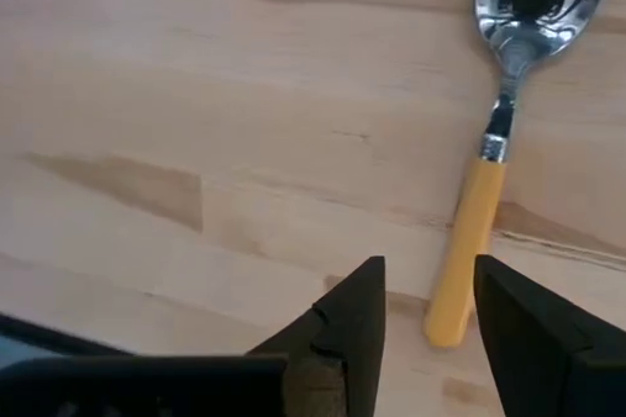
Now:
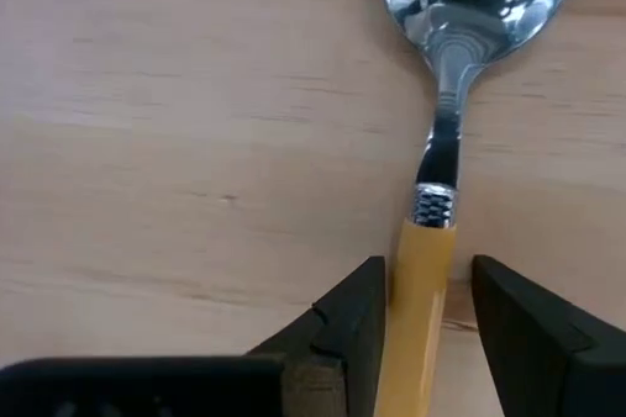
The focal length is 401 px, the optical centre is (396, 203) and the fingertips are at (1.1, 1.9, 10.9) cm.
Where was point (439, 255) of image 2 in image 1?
[494, 180]
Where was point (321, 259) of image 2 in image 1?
[419, 181]
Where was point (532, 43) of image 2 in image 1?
[566, 50]
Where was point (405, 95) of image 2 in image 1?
[482, 78]
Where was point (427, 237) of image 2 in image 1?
[487, 168]
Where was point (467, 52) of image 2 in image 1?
[524, 53]
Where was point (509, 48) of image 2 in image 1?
[551, 52]
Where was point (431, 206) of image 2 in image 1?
[492, 148]
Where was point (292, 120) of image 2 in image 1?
[405, 88]
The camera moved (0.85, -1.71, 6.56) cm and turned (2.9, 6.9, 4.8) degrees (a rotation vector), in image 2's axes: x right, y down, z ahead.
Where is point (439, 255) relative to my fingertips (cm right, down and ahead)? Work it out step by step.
Match in image 1: (494, 180)
Lens distortion: small
Without the rotation = (494, 180) rotated by (-2.9, -6.9, -4.8) degrees = (443, 195)
Disparity in y = 195 − 255 = -60 px
Pixels from centre = 195 − 203 = -8 px
Depth = (focal length × move down − pixels from centre × move ahead) / disparity = (401 × (-1.71) − (-8) × 6.56) / (-60) = (-685.71 − (-52.48)) / (-60) = -633.23 / (-60) = 10.6 cm
Right of the camera = (x − centre x) × depth / focal length = (439 − 396) × 10.6 / 401 = 1.1 cm
Down from the camera = (y − centre y) × depth / focal length = (255 − 203) × 10.6 / 401 = 1.4 cm
From the fingertips = (right, down, depth) − fingertips = (1.1, 1.4, 10.6) − (1.1, 1.9, 10.9) = (0.0, -0.5, -0.3) cm
Between the fingers? yes
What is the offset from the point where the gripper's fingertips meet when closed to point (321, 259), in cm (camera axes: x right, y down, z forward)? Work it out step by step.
Match in image 1: (419, 181)
Lens distortion: small
Without the rotation = (419, 181) rotated by (-2.9, -6.9, -4.8) degrees = (370, 201)
Disparity in y = 201 − 259 = -58 px
Pixels from centre = 201 − 203 = -2 px
Depth = (focal length × move down − pixels from centre × move ahead) / disparity = (401 × (-1.71) − (-2) × 6.56) / (-58) = (-685.71 − (-13.12)) / (-58) = -672.59 / (-58) = 11.6 cm
Right of the camera = (x − centre x) × depth / focal length = (321 − 396) × 11.6 / 401 = -2.2 cm
Down from the camera = (y − centre y) × depth / focal length = (259 − 203) × 11.6 / 401 = 1.6 cm
From the fingertips = (right, down, depth) − fingertips = (-2.2, 1.6, 11.6) − (1.1, 1.9, 10.9) = (-3.3, -0.3, 0.7) cm
Between the fingers? maybe
